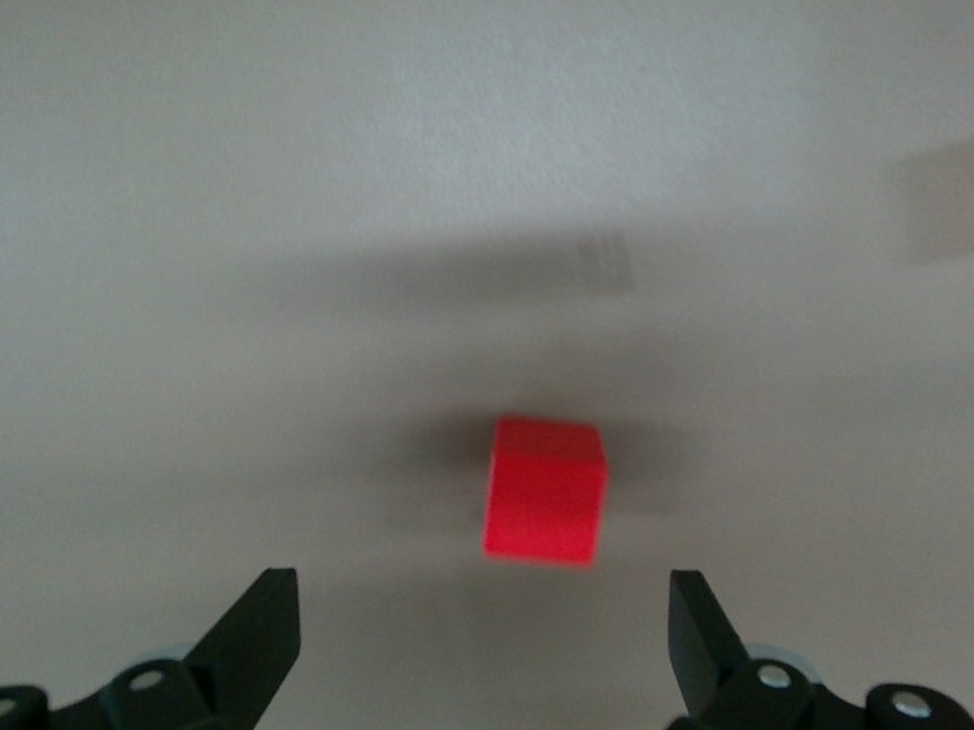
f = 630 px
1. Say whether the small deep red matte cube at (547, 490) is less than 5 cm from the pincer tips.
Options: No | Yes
No
